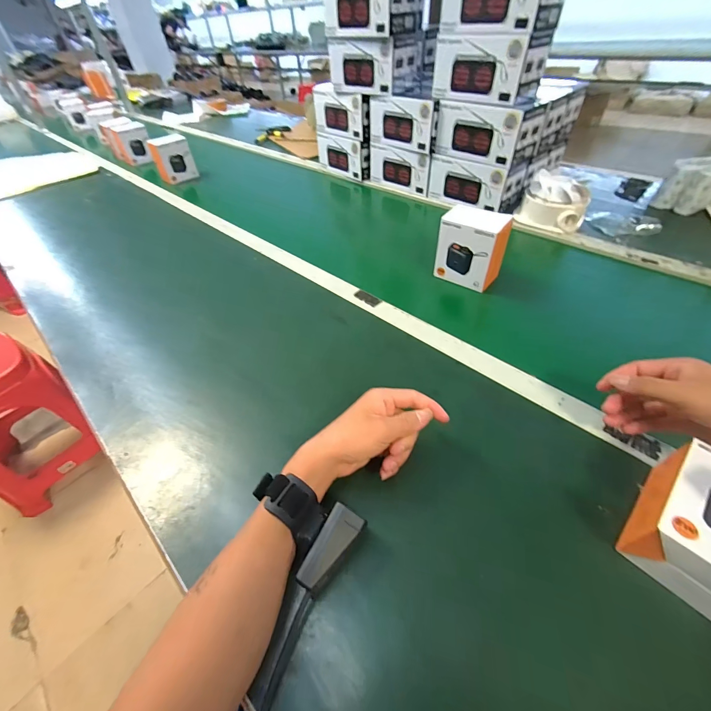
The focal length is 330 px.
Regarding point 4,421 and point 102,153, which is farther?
point 102,153

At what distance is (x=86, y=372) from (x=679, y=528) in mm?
672

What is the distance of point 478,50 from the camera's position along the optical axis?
24.78 inches

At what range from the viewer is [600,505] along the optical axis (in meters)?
0.325

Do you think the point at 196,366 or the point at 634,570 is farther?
the point at 196,366

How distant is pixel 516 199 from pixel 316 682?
90.9cm

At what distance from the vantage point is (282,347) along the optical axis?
0.526m

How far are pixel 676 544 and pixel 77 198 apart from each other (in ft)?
4.588

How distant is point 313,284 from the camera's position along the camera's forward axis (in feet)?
2.004

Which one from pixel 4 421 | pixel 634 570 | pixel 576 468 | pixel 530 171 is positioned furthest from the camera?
pixel 4 421

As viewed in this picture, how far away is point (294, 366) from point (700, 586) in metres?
0.463

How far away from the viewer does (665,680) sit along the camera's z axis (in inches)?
9.84

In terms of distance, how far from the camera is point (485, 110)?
26.10 inches

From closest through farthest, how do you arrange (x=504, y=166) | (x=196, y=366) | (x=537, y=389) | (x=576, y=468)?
(x=576, y=468) → (x=537, y=389) → (x=196, y=366) → (x=504, y=166)

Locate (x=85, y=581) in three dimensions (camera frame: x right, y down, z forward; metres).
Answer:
(-0.735, 0.614, 0.899)

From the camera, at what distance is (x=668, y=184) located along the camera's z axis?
28.25 inches

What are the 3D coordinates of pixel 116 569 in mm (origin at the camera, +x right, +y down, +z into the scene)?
(-657, 586, 906)

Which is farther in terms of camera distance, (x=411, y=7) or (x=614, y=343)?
(x=614, y=343)

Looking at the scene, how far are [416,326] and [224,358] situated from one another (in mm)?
301

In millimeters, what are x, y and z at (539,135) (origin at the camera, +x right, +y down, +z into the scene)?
(391, -466, 700)

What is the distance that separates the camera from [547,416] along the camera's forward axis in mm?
399

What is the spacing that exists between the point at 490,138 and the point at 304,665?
87.1 centimetres

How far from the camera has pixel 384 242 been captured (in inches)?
39.28
